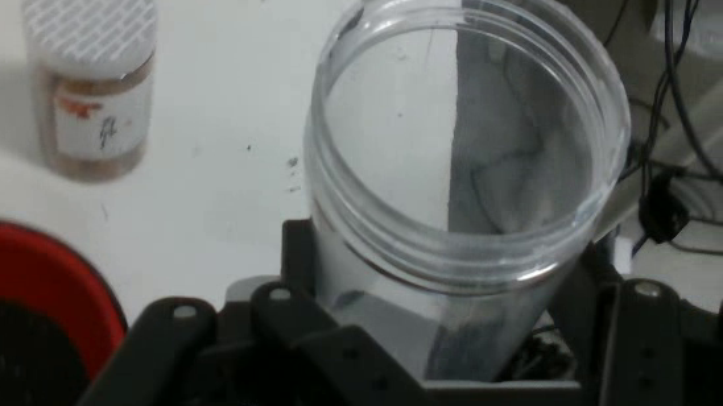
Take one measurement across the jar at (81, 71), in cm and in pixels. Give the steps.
Actual span ≈ 5.7 cm
Edges: (33, 71), (152, 71)
Apparent span = 152 − 33 = 119 px
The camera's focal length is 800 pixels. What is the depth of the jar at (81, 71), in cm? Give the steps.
Depth = focal length × actual span ÷ apparent span = 800 × 5.7 ÷ 119 = 38.3 cm
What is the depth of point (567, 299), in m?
0.168
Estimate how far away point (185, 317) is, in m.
0.138
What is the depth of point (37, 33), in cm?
37.2
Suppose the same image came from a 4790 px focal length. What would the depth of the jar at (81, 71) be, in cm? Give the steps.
Depth = focal length × actual span ÷ apparent span = 4790 × 5.7 ÷ 119 = 229.4 cm
